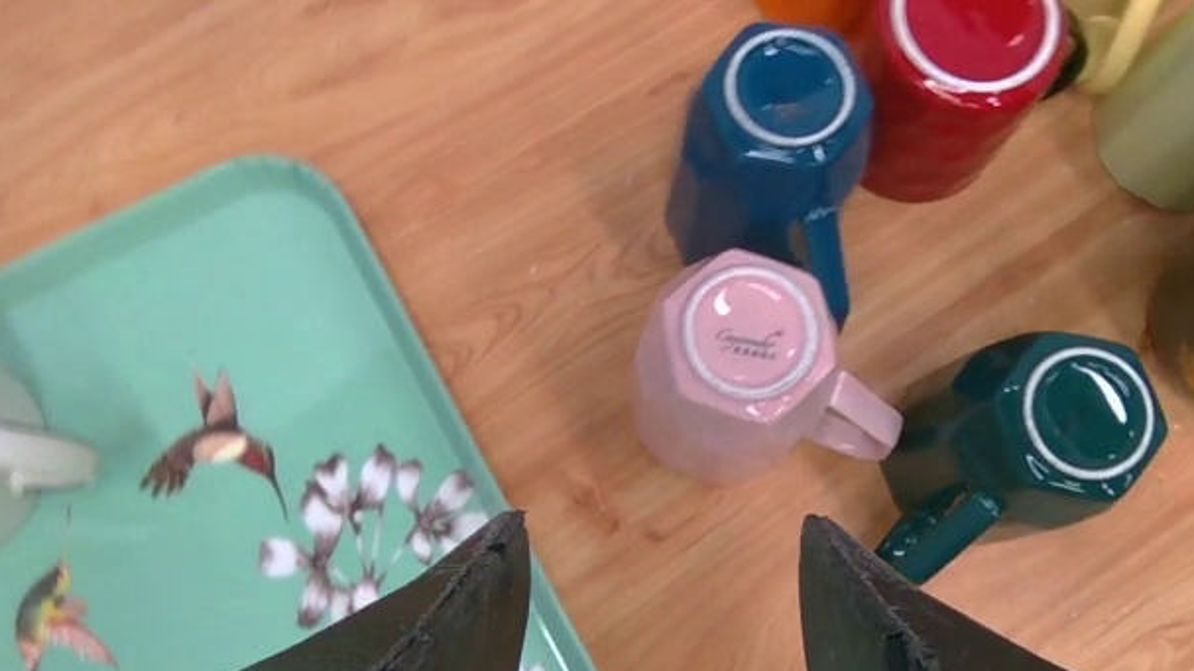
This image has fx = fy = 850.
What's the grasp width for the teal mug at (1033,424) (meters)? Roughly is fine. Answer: 0.07 meters
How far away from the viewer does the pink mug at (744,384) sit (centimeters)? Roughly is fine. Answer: 29 centimeters
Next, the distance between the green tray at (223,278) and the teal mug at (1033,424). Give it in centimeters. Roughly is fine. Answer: 36 centimeters
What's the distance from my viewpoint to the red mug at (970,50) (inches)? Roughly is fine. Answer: 14 inches
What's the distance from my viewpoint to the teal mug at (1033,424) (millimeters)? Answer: 292 millimeters
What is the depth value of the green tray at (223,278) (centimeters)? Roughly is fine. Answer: 40 centimeters
